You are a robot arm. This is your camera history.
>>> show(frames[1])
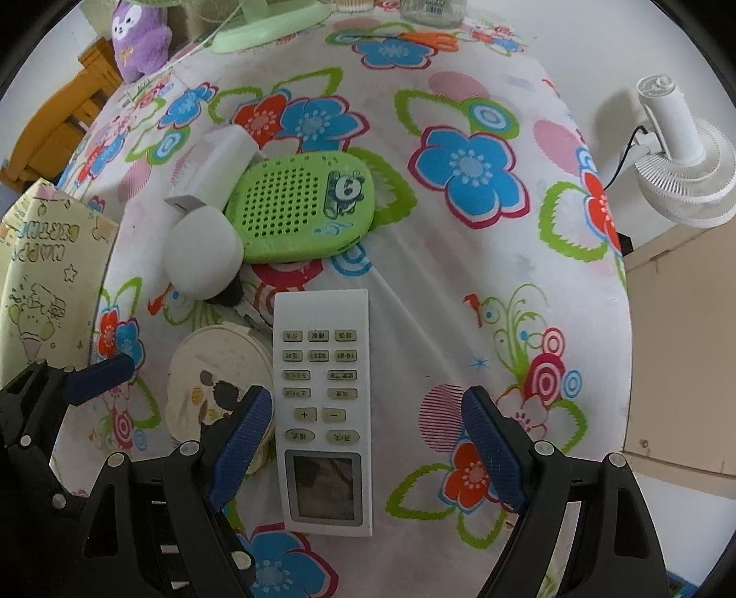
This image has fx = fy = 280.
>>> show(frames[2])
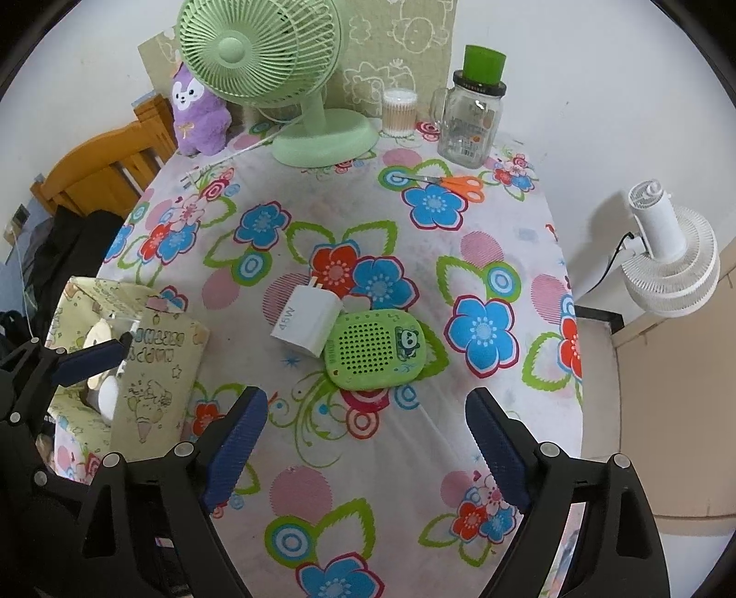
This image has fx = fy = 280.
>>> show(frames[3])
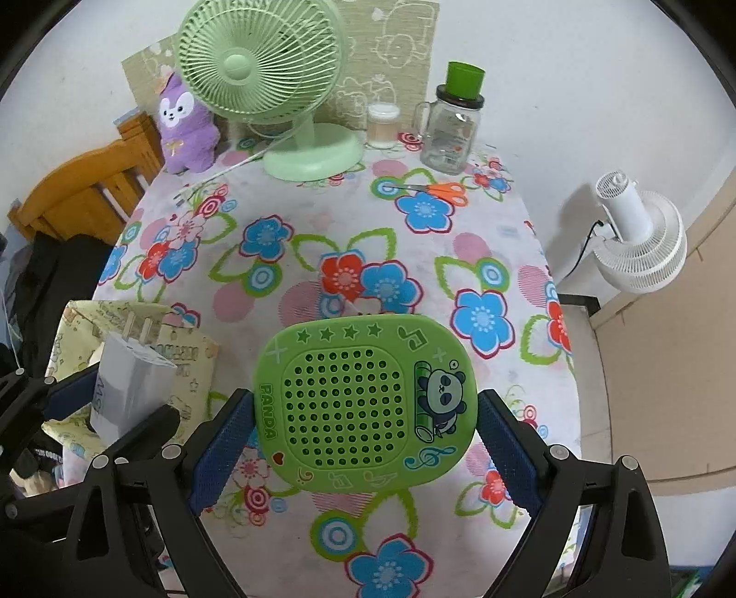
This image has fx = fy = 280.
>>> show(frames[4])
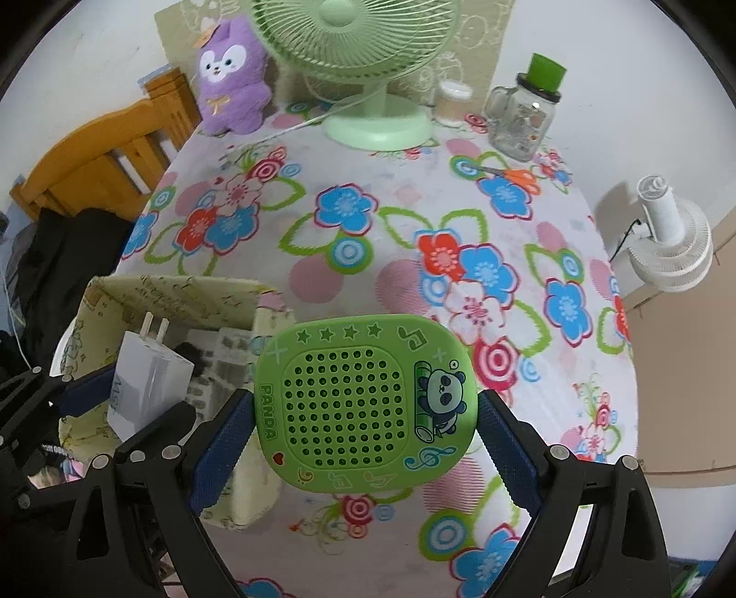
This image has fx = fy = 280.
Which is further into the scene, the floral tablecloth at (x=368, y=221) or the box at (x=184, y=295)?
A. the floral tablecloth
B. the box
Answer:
A
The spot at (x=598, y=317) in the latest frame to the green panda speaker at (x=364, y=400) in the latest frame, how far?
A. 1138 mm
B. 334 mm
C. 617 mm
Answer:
B
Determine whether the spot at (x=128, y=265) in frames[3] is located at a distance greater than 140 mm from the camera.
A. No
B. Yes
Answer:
B
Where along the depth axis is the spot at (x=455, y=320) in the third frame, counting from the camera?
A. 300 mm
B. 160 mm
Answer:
A
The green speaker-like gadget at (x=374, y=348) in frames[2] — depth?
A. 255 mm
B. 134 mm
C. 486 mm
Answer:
A
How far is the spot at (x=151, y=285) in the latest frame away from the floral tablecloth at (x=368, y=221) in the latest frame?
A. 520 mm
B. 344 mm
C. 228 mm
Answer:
C
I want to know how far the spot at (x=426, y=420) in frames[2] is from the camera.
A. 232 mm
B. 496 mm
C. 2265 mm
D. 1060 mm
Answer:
A
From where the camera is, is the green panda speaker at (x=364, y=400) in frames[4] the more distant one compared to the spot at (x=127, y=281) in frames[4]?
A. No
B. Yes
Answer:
A
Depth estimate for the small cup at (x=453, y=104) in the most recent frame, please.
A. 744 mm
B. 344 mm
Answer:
B
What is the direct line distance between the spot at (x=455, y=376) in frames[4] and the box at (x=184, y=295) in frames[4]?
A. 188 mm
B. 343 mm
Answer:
A
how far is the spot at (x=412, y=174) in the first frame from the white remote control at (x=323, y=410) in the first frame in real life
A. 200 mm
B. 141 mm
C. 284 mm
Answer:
B
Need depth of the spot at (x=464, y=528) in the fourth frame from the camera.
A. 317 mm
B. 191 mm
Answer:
B
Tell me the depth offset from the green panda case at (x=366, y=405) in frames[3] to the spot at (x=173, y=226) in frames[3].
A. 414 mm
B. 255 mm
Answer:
B
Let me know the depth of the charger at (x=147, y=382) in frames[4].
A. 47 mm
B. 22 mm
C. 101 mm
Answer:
C
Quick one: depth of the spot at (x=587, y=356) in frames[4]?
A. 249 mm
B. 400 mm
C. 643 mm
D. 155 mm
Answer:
A
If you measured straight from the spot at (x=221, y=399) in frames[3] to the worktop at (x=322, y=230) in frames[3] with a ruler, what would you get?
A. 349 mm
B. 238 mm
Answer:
B
